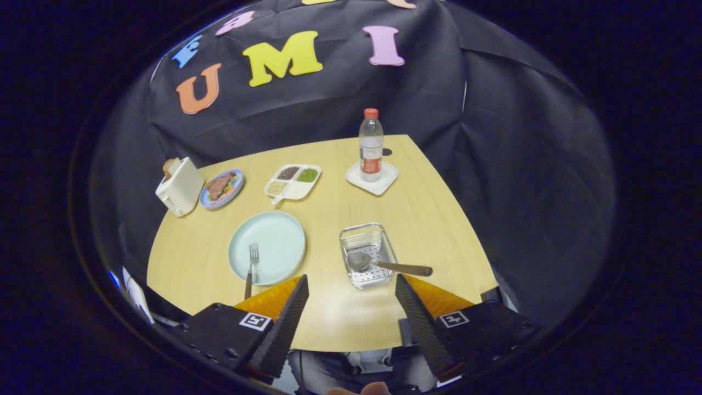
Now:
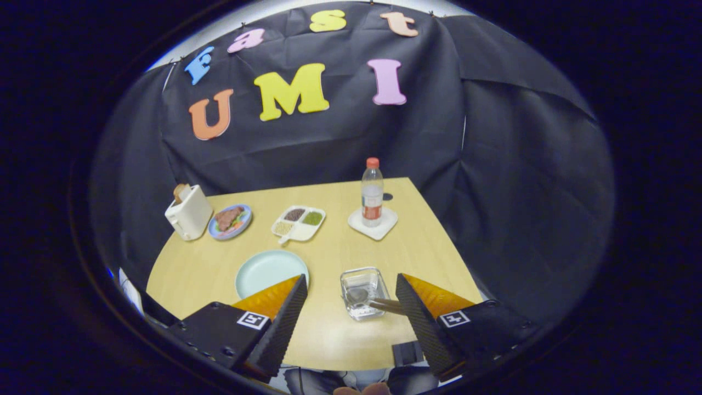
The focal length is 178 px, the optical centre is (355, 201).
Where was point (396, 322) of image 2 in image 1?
hidden
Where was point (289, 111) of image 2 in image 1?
[280, 74]
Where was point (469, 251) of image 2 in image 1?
[469, 215]
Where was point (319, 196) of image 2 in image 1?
[314, 153]
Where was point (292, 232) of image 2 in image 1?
[286, 191]
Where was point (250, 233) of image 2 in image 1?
[243, 197]
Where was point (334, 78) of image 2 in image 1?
[327, 42]
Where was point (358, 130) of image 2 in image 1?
[354, 88]
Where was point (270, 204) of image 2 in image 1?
[262, 166]
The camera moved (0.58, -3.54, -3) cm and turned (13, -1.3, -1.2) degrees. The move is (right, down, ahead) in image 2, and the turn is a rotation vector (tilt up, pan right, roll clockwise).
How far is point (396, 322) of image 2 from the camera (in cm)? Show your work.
In image 1: hidden, so can't triangulate
Estimated depth: about 26.7 cm
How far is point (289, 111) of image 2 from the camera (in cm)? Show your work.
In image 1: (280, 74)
Lens distortion: too large to triangulate
Estimated depth: about 68.0 cm
